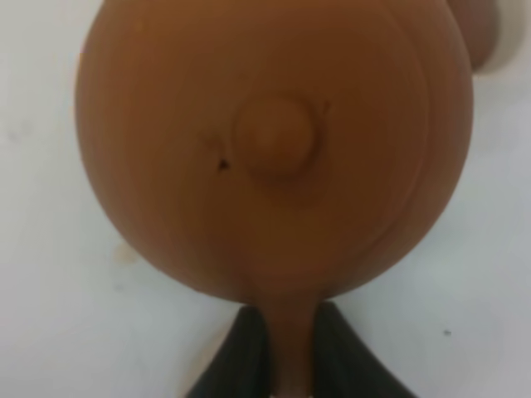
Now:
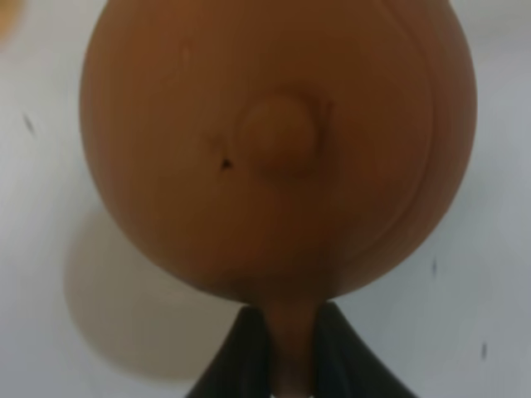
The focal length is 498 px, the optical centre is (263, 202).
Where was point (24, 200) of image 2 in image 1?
[164, 319]
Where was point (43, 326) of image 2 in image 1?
out of view
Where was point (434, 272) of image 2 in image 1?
out of view
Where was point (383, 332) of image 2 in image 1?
out of view
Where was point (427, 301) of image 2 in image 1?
out of view
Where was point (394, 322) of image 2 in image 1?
out of view
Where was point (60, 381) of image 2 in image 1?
out of view
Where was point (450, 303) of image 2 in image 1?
out of view
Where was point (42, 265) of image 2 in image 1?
[154, 378]
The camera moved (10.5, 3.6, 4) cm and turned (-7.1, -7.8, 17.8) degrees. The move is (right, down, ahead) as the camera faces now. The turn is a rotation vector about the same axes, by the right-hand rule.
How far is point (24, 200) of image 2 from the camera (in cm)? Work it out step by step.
Match in image 1: (164, 319)
Lens distortion: small
Corrected for the turn = (164, 319) rotated by (7.1, 7.8, -17.8) degrees = (263, 269)
Disparity in x = 263 - 24 = 239 px
Pixels from centre = 263 - 263 = 0 px
Depth = (focal length * move right - pixels from centre * move ahead) / disparity = (498 * 10.5 - 0 * 4) / 239 = (5229 - 0) / 239 = 5229 / 239 = 21.9 cm
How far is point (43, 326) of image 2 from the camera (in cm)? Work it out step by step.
Match in image 1: out of view, so can't triangulate
Depth ≈ 23.5 cm
